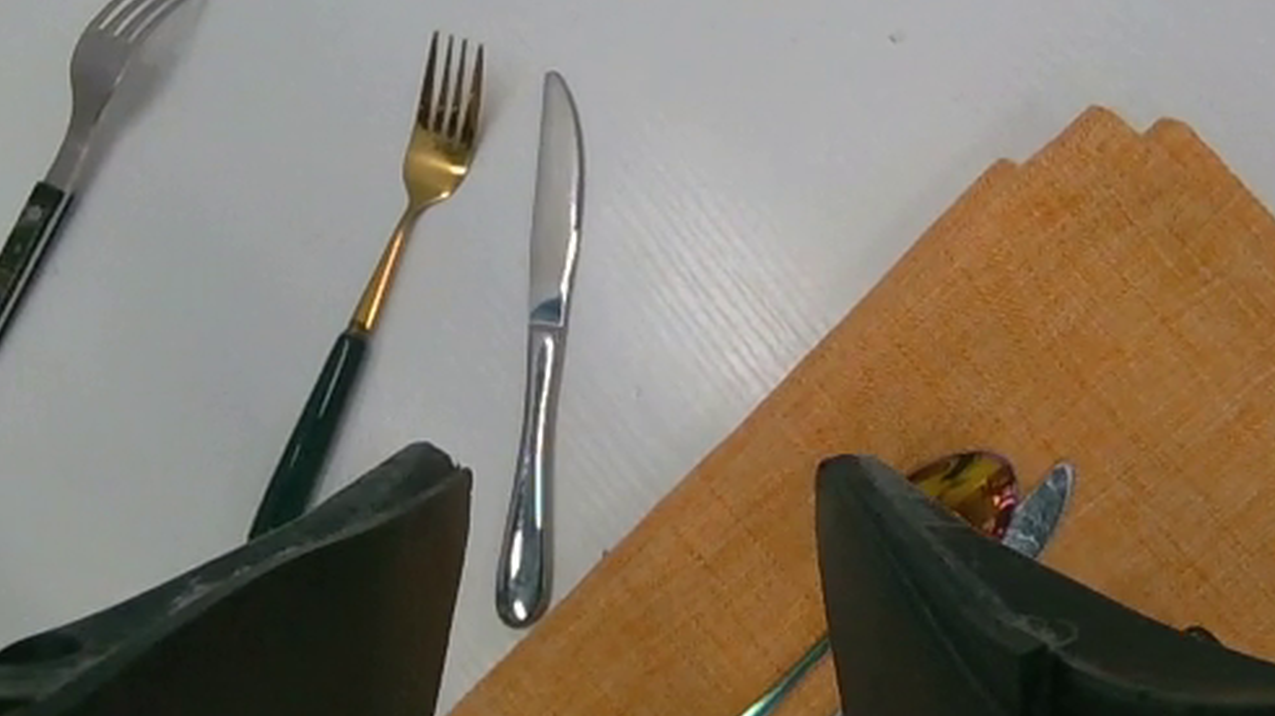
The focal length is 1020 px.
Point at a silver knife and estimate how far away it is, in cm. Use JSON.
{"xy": [559, 193], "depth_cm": 35.3}
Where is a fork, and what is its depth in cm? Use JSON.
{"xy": [107, 45], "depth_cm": 37.9}
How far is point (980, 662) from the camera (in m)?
0.077
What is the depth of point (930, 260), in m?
0.304
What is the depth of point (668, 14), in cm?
35.8
